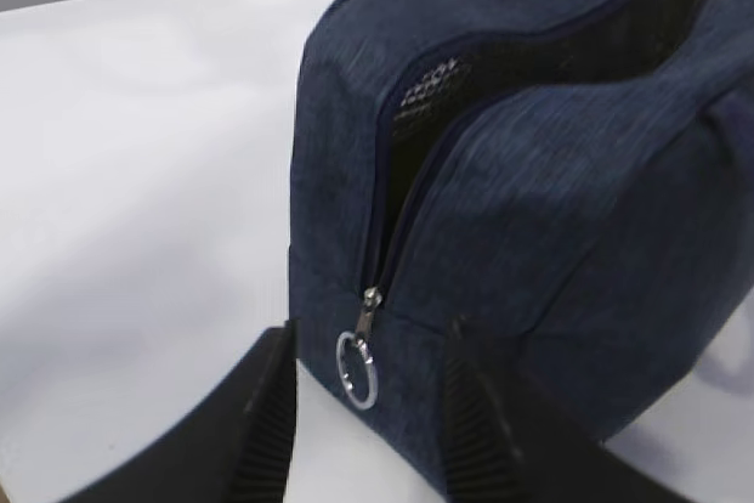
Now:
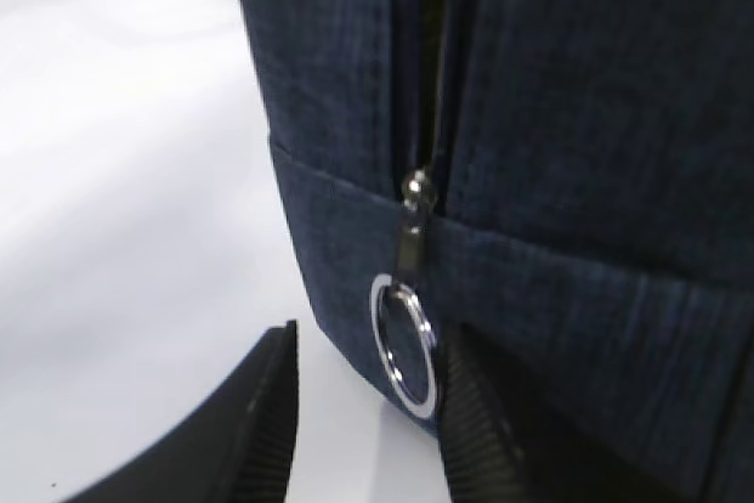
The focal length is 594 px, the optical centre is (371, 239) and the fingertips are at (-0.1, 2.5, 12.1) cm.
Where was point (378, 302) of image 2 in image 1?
[341, 345]
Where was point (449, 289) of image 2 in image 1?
[382, 343]
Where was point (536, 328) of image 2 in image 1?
[422, 366]
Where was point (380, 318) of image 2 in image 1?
[342, 354]
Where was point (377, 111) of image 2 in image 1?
[357, 256]
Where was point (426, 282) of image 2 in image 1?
[371, 339]
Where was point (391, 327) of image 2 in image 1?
[347, 359]
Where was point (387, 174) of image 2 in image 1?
[358, 285]
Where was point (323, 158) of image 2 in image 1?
[323, 270]
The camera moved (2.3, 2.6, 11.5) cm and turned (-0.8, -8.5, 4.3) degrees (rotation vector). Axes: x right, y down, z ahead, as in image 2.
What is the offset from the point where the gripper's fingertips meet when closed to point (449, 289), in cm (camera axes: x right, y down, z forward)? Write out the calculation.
In image 1: (382, 343)
Lens distortion: small
With the camera's turn undone = (382, 343) rotated by (0.8, 8.5, -4.3) degrees = (478, 331)
Disparity in y = 331 - 289 = 42 px
Pixels from centre = 331 - 239 = 92 px
Depth = (focal length * move down - pixels from centre * move ahead) / disparity = (594 * 2.6 - 92 * 11.5) / 42 = (1544.4 - 1058) / 42 = 486.4 / 42 = 11.6 cm
Right of the camera = (x - centre x) * depth / focal length = (449 - 371) * 11.6 / 594 = 1.5 cm
Down from the camera = (y - centre y) * depth / focal length = (289 - 239) * 11.6 / 594 = 1.0 cm
Offset = (right, down, depth) - fingertips = (1.5, 1.0, 11.6) - (-0.1, 2.5, 12.1) = (1.6, -1.5, -0.5) cm
Between the fingers? maybe
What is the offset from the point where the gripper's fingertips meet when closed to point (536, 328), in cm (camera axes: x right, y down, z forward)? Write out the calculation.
In image 1: (422, 366)
Lens distortion: small, but the parallax is too slight for a reliable depth
Depth ~ 10.9 cm
Right of the camera = (x - centre x) * depth / focal length = (536 - 371) * 10.9 / 594 = 3.0 cm
Down from the camera = (y - centre y) * depth / focal length = (328 - 239) * 10.9 / 594 = 1.6 cm
Offset = (right, down, depth) - fingertips = (3.0, 1.6, 10.9) - (-0.1, 2.5, 12.1) = (3.1, -0.9, -1.2) cm
Between the fingers? maybe
